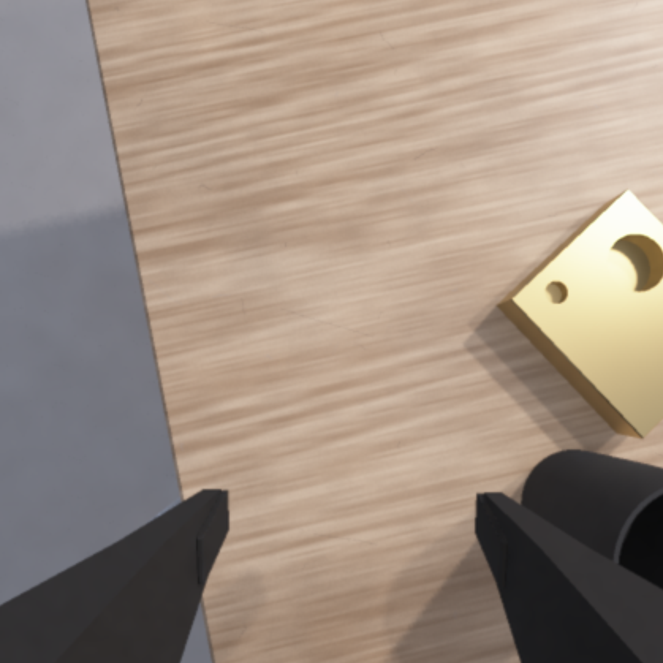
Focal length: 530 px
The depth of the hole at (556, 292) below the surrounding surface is 0.6 cm.
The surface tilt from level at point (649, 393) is 0 degrees.
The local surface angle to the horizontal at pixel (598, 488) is 89 degrees.
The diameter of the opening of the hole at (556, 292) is 0.9 cm.
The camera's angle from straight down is 5 degrees.
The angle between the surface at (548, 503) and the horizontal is 88 degrees.
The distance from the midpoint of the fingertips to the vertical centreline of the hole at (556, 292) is 10.3 cm.
